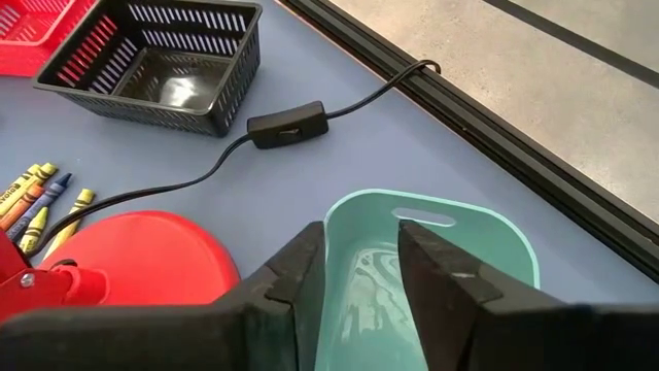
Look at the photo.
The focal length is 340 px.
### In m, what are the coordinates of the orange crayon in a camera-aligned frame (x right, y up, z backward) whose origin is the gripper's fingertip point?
[-0.248, 0.014, -0.158]

